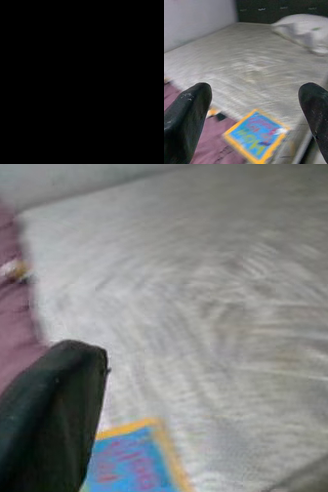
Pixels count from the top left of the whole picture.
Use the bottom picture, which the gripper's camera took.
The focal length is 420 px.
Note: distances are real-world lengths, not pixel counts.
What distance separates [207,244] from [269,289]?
260mm

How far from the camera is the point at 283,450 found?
511 millimetres

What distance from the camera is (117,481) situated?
507mm

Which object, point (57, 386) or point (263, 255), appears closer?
point (57, 386)

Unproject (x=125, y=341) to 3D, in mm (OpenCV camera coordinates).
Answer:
(-66, 23, 753)

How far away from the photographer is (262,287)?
2.664 feet

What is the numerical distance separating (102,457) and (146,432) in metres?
0.066

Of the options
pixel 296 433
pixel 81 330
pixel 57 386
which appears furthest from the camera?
pixel 81 330

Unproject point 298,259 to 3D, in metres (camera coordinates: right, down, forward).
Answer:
(0.289, -0.146, 0.872)

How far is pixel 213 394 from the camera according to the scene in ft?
1.998

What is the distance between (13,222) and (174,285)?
2.041ft

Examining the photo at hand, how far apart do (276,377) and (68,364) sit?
0.561 m

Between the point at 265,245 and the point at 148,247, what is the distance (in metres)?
0.290

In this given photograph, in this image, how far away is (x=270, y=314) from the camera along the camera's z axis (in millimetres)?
736

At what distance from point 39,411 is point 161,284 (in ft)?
2.707

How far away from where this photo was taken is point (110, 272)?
97.7 cm

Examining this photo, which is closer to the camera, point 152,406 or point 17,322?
point 152,406

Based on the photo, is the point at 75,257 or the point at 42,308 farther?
the point at 75,257

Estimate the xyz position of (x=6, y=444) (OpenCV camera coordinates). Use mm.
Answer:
(-23, 17, 64)

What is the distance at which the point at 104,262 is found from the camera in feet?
3.353

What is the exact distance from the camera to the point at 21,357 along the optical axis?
2.374 ft

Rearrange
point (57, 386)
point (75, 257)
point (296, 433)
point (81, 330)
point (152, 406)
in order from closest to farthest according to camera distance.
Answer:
point (57, 386) < point (296, 433) < point (152, 406) < point (81, 330) < point (75, 257)

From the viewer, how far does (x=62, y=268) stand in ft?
3.394
